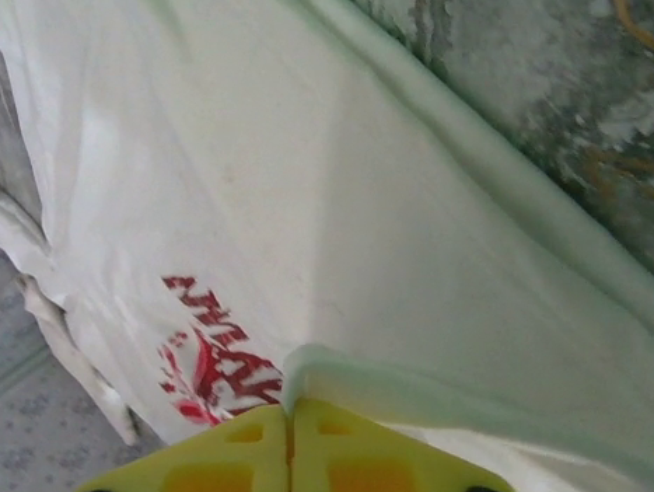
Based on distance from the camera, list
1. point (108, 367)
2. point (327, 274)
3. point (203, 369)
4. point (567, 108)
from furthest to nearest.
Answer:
point (108, 367) → point (203, 369) → point (327, 274) → point (567, 108)

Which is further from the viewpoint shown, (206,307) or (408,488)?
(206,307)

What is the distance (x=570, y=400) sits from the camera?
13.7 cm

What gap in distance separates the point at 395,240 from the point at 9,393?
0.98m

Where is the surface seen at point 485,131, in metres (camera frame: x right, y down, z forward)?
(0.032, -0.024, 0.114)

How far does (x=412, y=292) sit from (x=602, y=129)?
0.238ft

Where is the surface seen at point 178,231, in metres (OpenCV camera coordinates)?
(-0.072, -0.007, 0.261)

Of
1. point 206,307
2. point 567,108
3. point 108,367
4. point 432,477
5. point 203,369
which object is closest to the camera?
point 432,477

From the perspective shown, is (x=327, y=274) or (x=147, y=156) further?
(x=147, y=156)

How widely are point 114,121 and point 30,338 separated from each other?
2.713ft

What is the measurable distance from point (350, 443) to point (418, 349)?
97 millimetres

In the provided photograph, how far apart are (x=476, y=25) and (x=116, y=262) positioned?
0.31m

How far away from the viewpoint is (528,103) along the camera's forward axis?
104mm

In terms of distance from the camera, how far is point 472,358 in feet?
0.50

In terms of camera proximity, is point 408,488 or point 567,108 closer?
point 408,488

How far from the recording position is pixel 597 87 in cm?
9.5

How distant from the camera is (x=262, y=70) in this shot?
0.491ft

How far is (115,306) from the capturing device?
423 millimetres

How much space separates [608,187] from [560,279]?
0.02 m

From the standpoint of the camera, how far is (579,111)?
0.10m

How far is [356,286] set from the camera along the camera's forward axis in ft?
0.58

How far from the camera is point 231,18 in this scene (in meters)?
0.15

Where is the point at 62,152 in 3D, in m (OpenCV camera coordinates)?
(-0.156, -0.055, 0.309)
